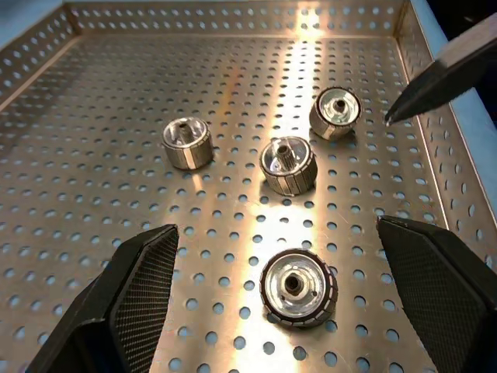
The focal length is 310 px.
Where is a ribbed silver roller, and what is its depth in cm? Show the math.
Pixel: (287, 161)
Opposite edges: (277, 139), (302, 192)
Size in the image = sqrt((302 - 277)^2 + (192 - 139)^2) = 59 px
Real size: about 4.3 cm
Distance from the camera = focal length * real size / size in the image = 310 * 4.3 / 59 = 22.6 cm
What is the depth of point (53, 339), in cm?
5.8
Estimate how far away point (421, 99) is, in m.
0.146
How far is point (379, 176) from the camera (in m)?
0.238
